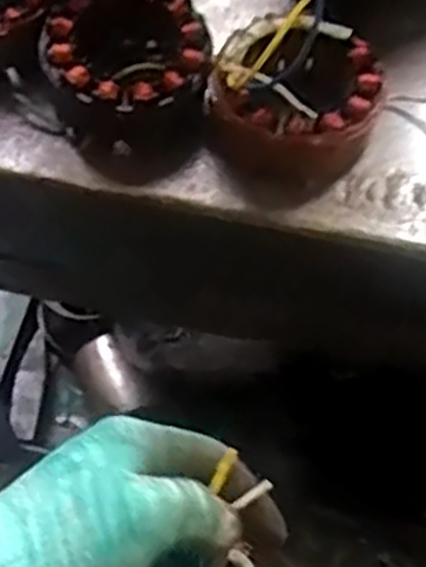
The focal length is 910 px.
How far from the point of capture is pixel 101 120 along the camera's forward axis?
46.4 centimetres

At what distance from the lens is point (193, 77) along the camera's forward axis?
0.454m

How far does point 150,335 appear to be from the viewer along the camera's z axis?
0.776 metres

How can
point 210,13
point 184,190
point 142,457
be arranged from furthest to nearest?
point 210,13
point 184,190
point 142,457

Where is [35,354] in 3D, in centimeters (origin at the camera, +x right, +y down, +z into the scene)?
(-17.0, 6.8, 85.7)

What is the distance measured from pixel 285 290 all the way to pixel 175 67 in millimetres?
138

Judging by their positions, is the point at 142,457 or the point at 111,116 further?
the point at 111,116

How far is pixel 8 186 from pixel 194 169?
0.101 m

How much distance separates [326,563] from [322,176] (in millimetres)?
447

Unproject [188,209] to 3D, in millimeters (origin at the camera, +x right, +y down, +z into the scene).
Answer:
(-12, -38, 459)

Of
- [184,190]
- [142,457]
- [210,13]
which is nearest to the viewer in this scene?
[142,457]

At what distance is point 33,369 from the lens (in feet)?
2.791

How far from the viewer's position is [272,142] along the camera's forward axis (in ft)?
1.470

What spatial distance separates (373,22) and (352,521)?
0.449 metres

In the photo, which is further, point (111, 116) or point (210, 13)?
point (210, 13)

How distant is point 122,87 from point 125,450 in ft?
0.621

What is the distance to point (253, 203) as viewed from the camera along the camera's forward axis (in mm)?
463

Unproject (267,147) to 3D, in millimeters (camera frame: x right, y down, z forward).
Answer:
(26, -67, 451)

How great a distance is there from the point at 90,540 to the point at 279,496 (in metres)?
0.478

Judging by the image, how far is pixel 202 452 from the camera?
0.389 metres

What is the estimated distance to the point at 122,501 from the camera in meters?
0.330

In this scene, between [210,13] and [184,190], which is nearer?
[184,190]

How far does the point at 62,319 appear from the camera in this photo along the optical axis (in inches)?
33.42
